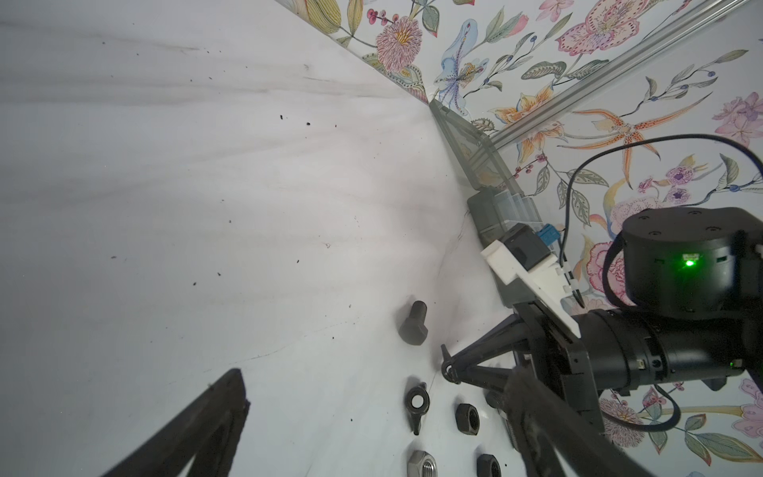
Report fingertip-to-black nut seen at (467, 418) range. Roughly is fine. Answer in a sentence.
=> The fingertips are 23 cm from the black nut seen at (467, 418).
